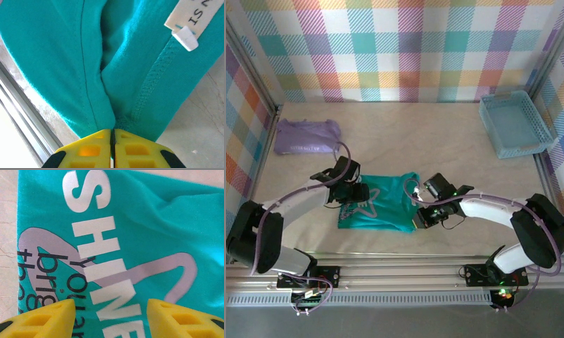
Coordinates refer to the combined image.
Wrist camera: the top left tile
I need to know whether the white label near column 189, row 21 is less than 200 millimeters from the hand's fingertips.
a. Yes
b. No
a. Yes
